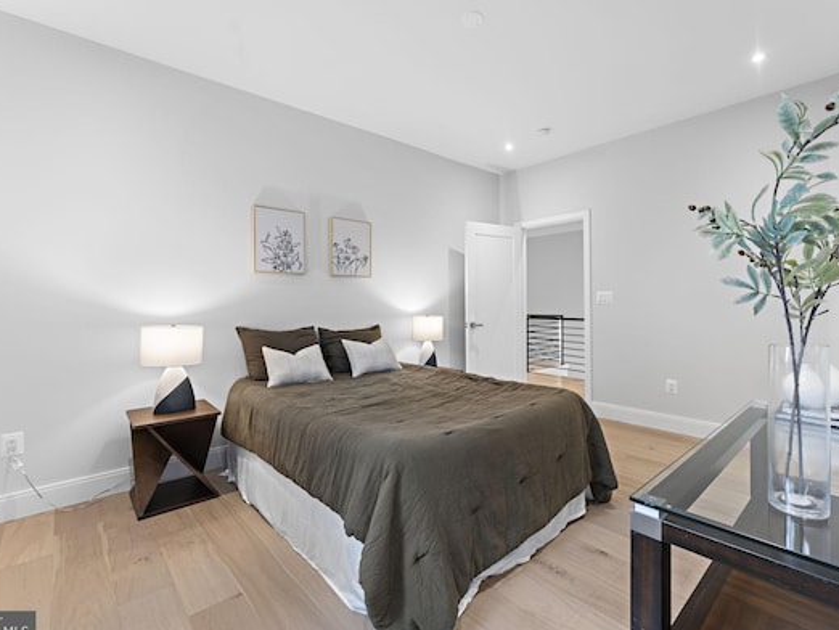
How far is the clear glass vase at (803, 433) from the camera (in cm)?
98.1
